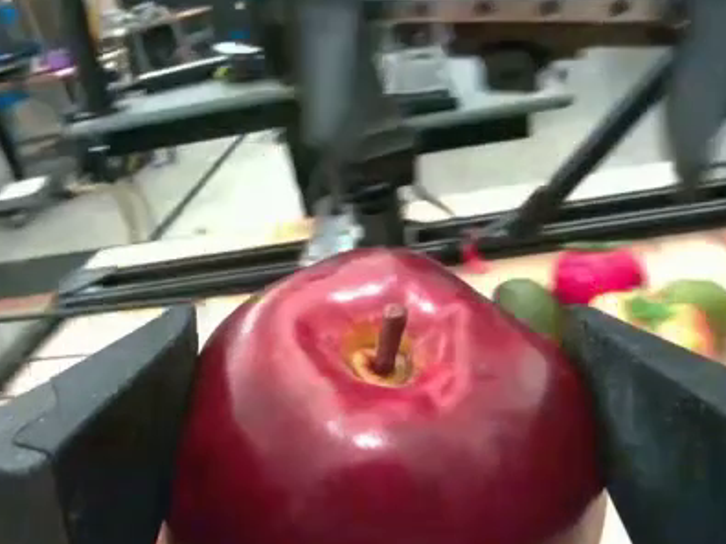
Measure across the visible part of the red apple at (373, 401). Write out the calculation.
Physical span ≈ 6.2 cm
Edges: (192, 401), (590, 401)
Span in pixels = 590 - 192 = 398 px
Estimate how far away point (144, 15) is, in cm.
461.3
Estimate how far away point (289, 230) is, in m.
0.75
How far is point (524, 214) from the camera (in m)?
0.58
